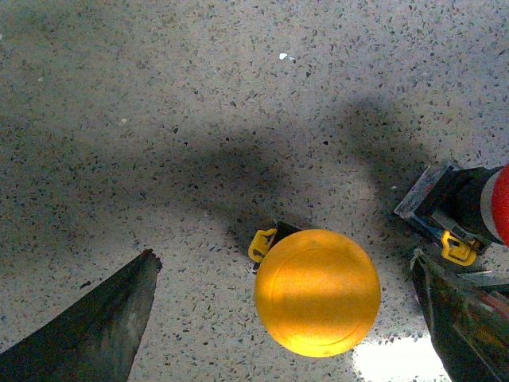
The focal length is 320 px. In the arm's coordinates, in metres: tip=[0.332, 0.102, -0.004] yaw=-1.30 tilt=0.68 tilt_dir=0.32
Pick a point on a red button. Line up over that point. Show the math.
Red button: at (500, 202)
Where the gripper would land: (282, 262)
Offset right in the image ≈ 0.065 m
Offset up in the image ≈ 0.019 m
Image right, in the arm's axes = (cos(yaw), sin(yaw)) = (cos(-1.30), sin(-1.30)) = (0.267, -0.964)
Image up, in the arm's axes = (-sin(yaw), cos(yaw)) = (0.964, 0.267)
Move = offset right × image right + offset up × image up = 0.065 × (0.267, -0.964) + 0.019 × (0.964, 0.267) = (0.036, -0.058) m
Target = tip + move = (0.332, 0.102) + (0.036, -0.058) = (0.368, 0.044) m
Length of the move = √(0.036² + (-0.058)²) = 0.068 m
Lined up before moving (within 0.02 m)? 0.068 ≥ 0.02, so no
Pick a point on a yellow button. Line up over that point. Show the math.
Yellow button: at (317, 291)
Where the gripper would land: (282, 262)
Offset right in the image ≈ 0.009 m
Offset up in the image ≈ -0.008 m
Image right, in the arm's axes = (cos(yaw), sin(yaw)) = (cos(-1.30), sin(-1.30)) = (0.267, -0.964)
Image up, in the arm's axes = (-sin(yaw), cos(yaw)) = (0.964, 0.267)
Move = offset right × image right + offset up × image up = 0.009 × (0.267, -0.964) + (-0.008) × (0.964, 0.267) = (-0.005, -0.011) m
Target = tip + move = (0.332, 0.102) + (-0.005, -0.011) = (0.327, 0.091) m
Length of the move = √((-0.005)² + (-0.011)²) = 0.012 m
Lined up before moving (within 0.02 m)? 0.012 < 0.02, so yes
